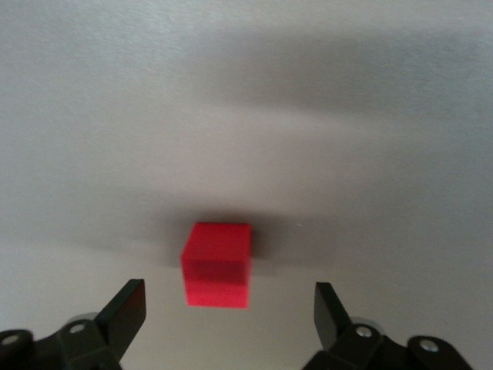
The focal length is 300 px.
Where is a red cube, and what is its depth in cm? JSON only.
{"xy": [214, 258], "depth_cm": 15.3}
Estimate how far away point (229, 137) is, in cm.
15.6
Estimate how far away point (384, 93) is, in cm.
14.0
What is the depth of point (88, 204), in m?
0.18
